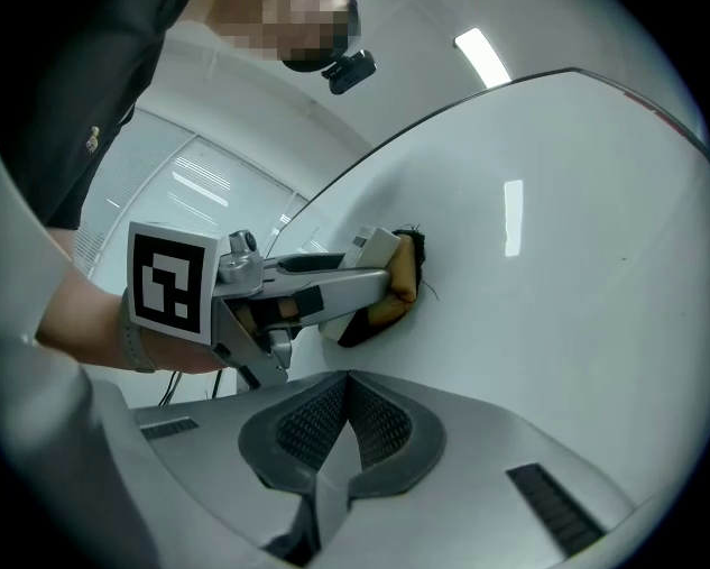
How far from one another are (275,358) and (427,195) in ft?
0.711

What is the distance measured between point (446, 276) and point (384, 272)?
0.049 m

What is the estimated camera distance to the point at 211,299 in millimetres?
75

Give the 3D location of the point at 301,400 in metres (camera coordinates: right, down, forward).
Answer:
(-0.024, 0.052, 0.066)

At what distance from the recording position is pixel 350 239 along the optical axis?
25.0 centimetres

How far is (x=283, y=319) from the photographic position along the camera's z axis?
93 millimetres

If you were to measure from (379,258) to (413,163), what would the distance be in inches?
8.13

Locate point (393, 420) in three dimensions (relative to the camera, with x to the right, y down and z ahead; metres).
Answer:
(0.017, 0.060, 0.063)

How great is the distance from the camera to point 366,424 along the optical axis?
3.12 inches

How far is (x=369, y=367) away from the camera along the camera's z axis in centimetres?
13.4

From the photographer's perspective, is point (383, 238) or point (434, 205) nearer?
point (383, 238)

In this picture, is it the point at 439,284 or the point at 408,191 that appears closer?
the point at 439,284

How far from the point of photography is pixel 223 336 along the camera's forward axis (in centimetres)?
8.2

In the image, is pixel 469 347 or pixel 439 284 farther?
pixel 439 284

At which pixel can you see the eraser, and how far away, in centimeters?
[406,272], 11.4 centimeters

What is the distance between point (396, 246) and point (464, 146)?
182 mm

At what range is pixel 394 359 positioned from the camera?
120 mm

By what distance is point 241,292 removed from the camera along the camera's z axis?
8.0 centimetres
